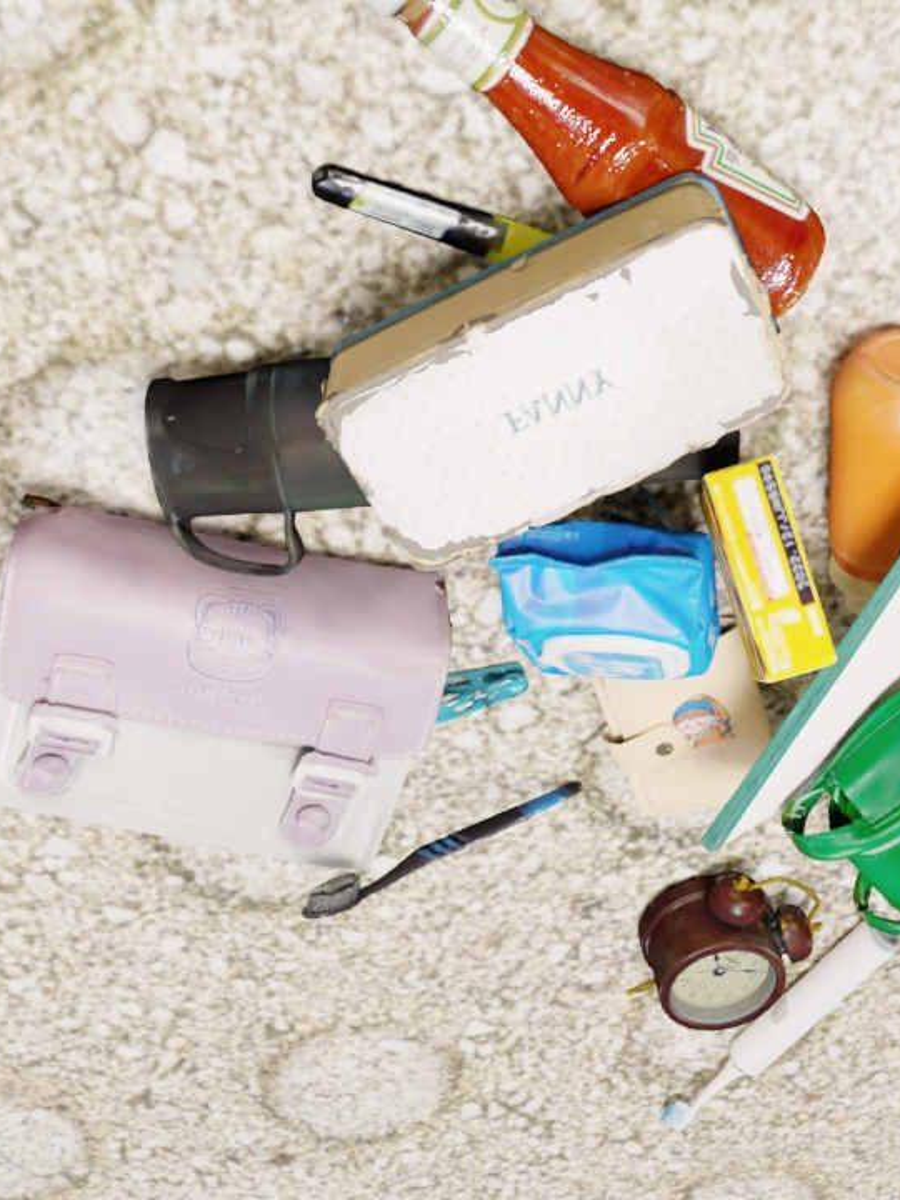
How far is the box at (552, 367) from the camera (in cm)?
57.9
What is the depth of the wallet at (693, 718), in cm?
80.4
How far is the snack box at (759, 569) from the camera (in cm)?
66.4
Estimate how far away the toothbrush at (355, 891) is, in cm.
76.4
